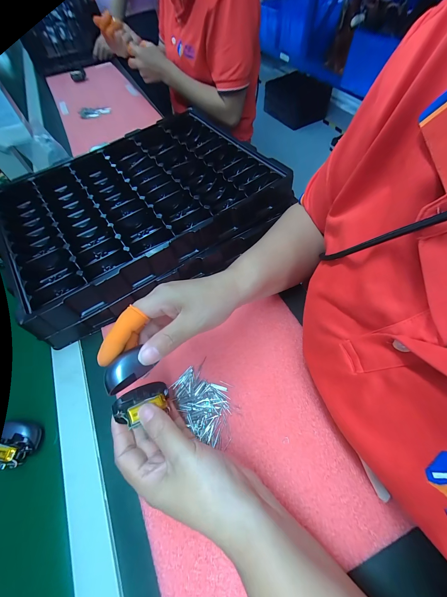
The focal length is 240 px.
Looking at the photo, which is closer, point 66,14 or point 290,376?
point 290,376

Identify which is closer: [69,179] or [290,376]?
[290,376]

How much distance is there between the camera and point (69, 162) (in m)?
0.466

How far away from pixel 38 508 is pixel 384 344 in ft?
2.261

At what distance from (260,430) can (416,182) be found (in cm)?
26.7

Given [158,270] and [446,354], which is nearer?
[446,354]

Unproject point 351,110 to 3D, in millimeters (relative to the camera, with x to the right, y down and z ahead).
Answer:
(1147, -1683, 2181)

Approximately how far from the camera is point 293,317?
34.3 centimetres

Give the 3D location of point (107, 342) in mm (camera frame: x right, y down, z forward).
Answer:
(-105, 40, 209)

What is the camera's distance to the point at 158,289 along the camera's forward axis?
220 millimetres

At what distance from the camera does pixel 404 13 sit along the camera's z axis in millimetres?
1641

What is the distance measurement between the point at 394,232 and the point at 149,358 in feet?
0.679

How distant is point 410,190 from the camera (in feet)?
0.544

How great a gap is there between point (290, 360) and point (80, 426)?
278 millimetres

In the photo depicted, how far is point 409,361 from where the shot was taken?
17.5cm

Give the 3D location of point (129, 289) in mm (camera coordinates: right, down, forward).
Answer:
(-136, -12, 336)

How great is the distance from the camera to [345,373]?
21.4cm

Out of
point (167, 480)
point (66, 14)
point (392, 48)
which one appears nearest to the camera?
point (167, 480)

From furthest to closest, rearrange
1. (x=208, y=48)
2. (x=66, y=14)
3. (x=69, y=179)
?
(x=66, y=14) → (x=208, y=48) → (x=69, y=179)

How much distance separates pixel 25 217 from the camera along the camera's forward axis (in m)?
0.424

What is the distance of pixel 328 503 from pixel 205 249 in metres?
0.342

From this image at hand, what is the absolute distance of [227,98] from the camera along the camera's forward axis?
73.1cm

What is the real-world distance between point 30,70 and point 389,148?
1549 millimetres
